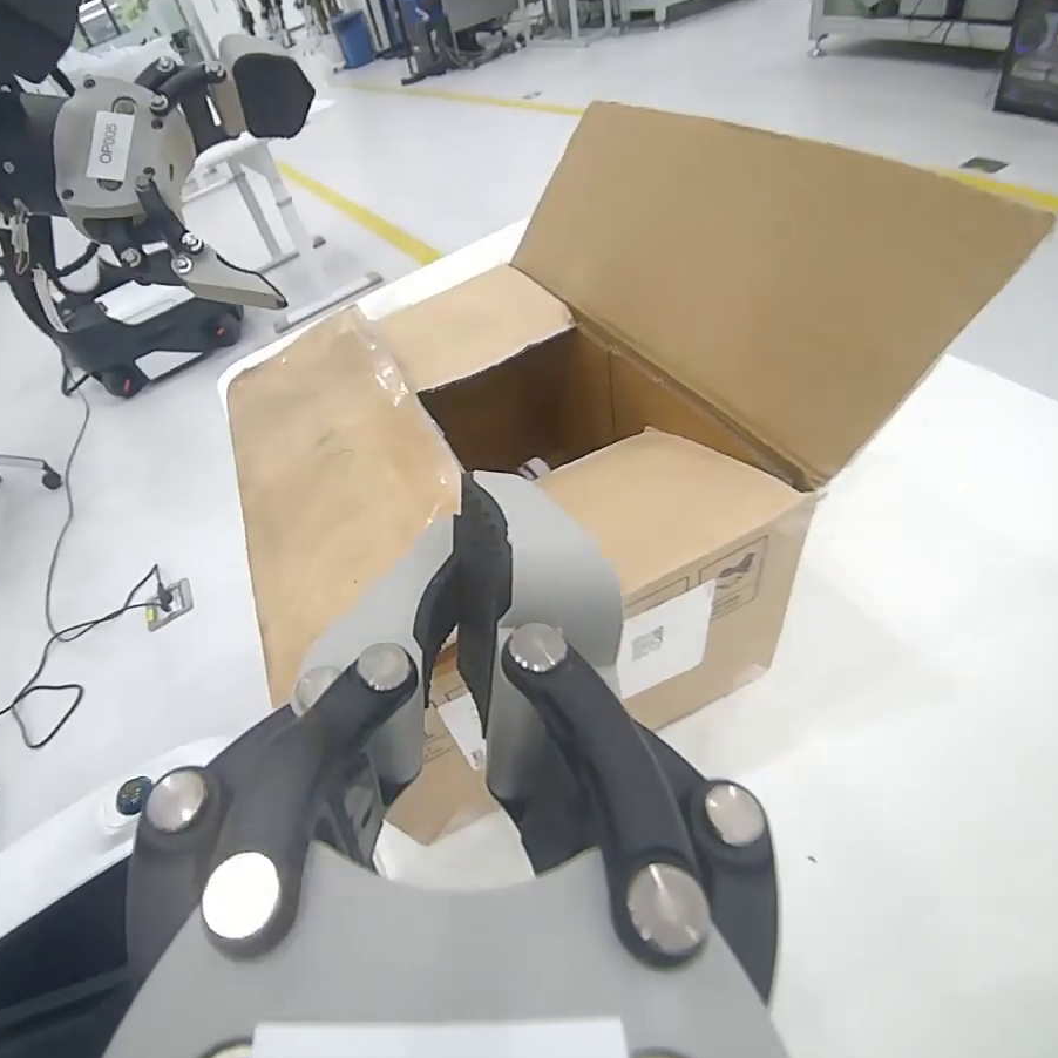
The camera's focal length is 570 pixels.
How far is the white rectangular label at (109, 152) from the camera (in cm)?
28.1
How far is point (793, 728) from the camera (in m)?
0.317
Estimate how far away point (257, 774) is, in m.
0.071
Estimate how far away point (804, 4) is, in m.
3.484
